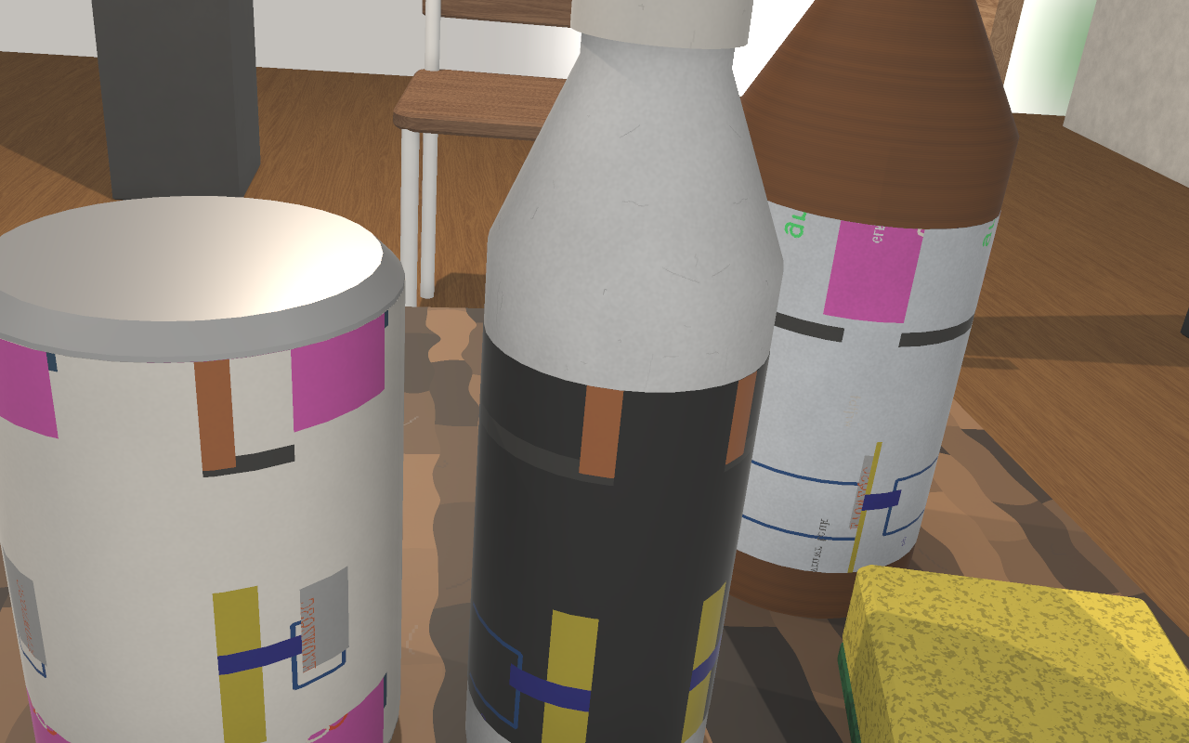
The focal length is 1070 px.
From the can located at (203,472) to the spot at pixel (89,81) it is four hundred sixteen centimetres.
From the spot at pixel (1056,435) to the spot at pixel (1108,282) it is one hundred one centimetres.
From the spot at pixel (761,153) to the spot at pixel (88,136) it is three hundred thirty centimetres.
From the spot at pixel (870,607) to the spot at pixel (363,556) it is twelve centimetres.
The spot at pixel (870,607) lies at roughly twenty-five centimetres from the camera.
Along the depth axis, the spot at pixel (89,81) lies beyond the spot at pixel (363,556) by three hundred sixty centimetres.
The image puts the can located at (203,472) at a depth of seventeen centimetres.
